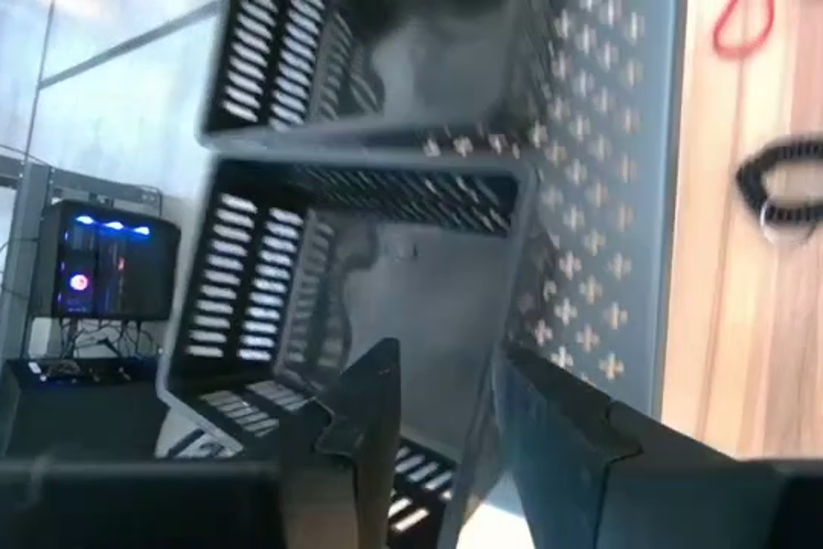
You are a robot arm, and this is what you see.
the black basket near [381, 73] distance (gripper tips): 16.6 cm
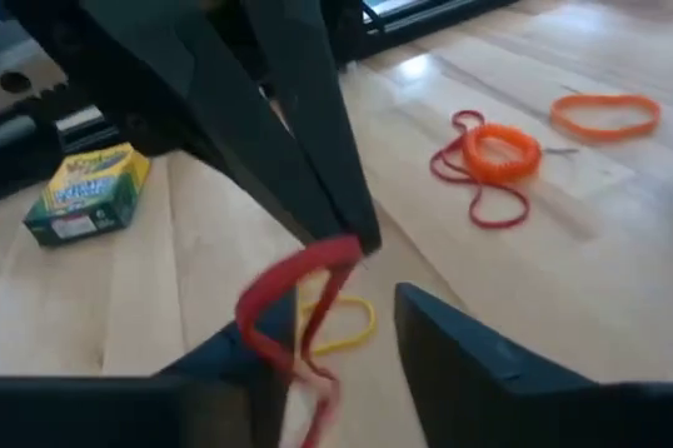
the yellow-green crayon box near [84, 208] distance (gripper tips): 27.1 cm
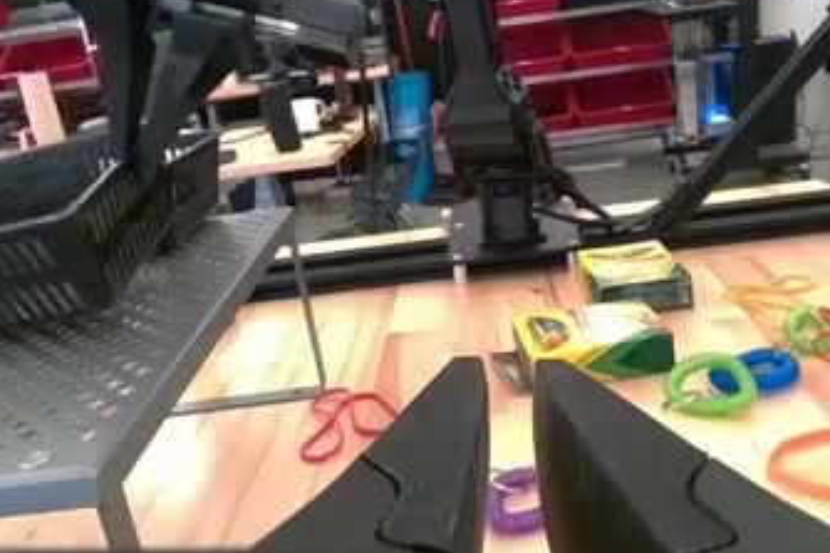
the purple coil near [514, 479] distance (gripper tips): 34.3 cm
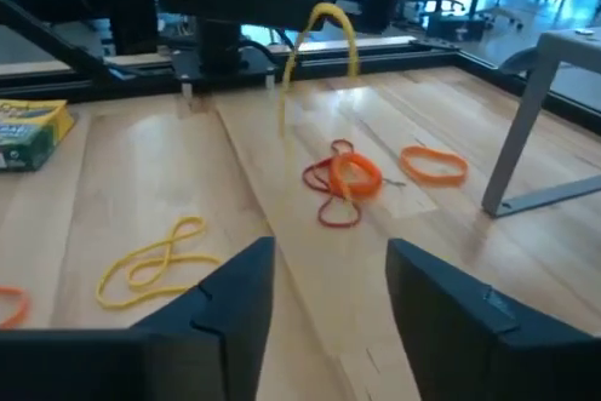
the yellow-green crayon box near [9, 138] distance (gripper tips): 35.8 cm
